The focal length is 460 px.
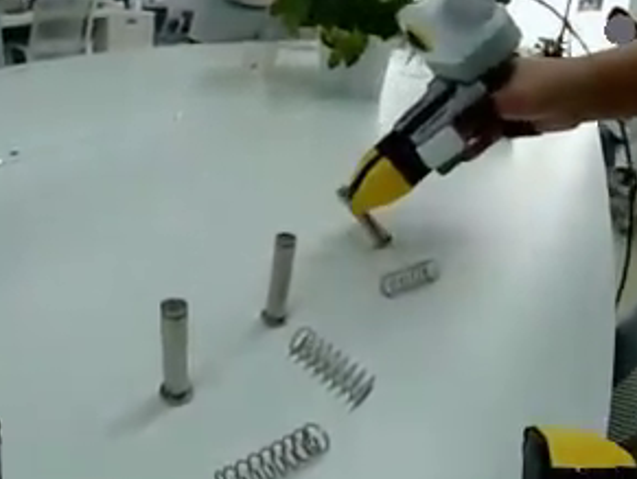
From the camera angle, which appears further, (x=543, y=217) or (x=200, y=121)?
(x=200, y=121)

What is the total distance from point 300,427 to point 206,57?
43.71 inches

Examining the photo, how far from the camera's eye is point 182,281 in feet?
0.969

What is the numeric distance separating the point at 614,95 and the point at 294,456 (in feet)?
1.033

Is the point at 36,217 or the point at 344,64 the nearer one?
the point at 36,217

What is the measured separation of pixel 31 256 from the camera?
283 millimetres

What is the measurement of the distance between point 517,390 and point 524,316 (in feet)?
0.272

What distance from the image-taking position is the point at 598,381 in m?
0.260

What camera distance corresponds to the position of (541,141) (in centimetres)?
84.3

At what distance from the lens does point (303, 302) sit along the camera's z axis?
29.7 centimetres

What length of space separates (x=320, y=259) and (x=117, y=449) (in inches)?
8.12

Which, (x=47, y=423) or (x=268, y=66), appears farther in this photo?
(x=268, y=66)

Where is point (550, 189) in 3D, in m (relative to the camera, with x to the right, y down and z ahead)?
(0.323, -0.066, 0.582)

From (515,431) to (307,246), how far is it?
0.680ft

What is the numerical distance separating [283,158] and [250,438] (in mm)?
372

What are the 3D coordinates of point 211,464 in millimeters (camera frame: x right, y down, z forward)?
(-45, 100, 183)

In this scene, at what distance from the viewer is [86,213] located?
349 mm

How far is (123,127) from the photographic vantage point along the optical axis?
0.544 meters

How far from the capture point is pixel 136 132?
21.25 inches

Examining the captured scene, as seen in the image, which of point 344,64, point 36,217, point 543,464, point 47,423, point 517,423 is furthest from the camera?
point 344,64

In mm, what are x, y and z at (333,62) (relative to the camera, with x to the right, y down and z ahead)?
(33, -336, 835)

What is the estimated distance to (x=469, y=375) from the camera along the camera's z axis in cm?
25.7

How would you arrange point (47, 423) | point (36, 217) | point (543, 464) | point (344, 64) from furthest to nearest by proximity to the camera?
point (344, 64)
point (36, 217)
point (47, 423)
point (543, 464)
